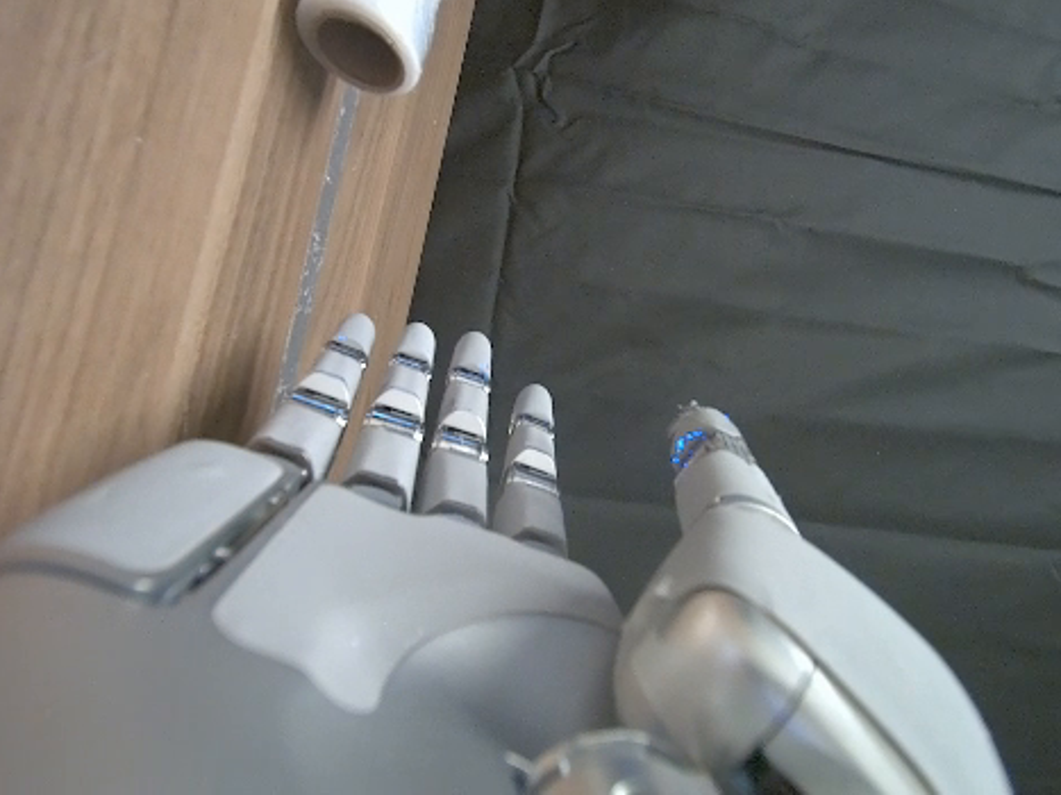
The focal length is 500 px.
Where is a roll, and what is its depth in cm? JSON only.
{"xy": [364, 14], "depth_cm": 16.9}
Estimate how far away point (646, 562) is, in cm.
52.2
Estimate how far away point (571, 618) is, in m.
0.07
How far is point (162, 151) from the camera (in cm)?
13.0
